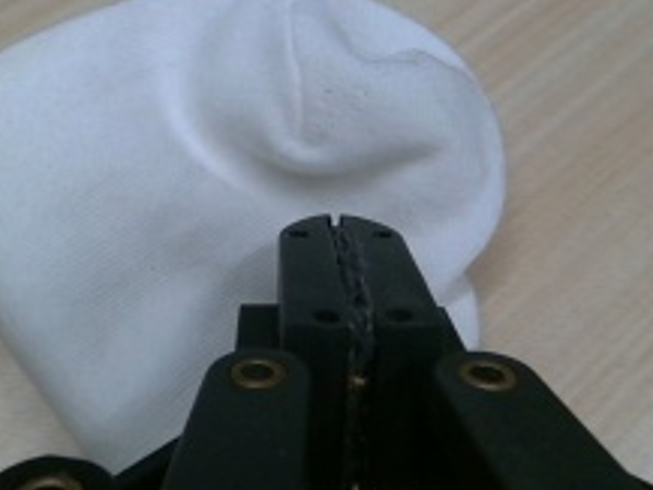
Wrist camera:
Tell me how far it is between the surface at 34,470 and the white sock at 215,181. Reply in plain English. Close to 0.05 m.
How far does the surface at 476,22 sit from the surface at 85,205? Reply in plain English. Approximately 0.10 m.
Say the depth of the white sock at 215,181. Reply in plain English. Close to 0.10 m.
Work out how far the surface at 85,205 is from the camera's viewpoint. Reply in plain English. Looks like 0.09 m.
